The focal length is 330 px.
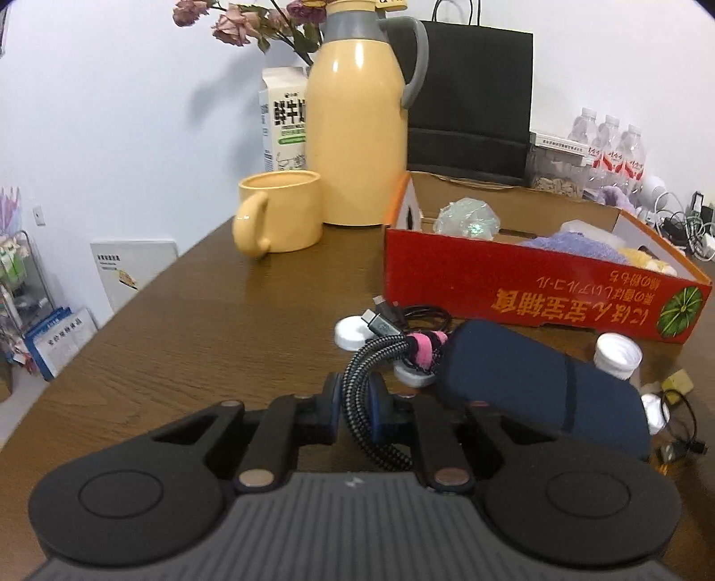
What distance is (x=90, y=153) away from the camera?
70.3 cm

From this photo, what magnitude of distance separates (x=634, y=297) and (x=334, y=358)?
249 mm

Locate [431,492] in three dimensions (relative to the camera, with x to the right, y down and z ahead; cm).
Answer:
(1.4, 3.7, 5.5)

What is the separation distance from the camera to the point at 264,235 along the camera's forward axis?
1.143 ft

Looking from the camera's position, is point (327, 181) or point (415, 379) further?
point (327, 181)

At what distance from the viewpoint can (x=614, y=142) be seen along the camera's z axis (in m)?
0.473

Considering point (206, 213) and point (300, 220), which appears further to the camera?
point (206, 213)

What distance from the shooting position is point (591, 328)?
0.765 feet

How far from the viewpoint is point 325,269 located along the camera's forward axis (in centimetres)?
33.1

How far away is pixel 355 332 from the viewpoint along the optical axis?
0.230m

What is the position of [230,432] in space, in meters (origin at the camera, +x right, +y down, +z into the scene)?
(-0.034, 0.036, 0.080)

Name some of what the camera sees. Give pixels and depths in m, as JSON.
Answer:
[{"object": "grey ribbed plate", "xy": [353, 514], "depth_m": 0.049}]

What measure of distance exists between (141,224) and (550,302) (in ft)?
3.245

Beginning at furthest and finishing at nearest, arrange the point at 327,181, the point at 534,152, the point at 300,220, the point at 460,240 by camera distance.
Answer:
the point at 534,152
the point at 327,181
the point at 300,220
the point at 460,240

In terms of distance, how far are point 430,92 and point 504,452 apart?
547mm

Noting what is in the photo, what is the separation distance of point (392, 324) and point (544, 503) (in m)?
0.176

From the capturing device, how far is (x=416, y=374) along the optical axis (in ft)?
0.616

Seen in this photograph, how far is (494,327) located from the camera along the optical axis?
0.177 metres
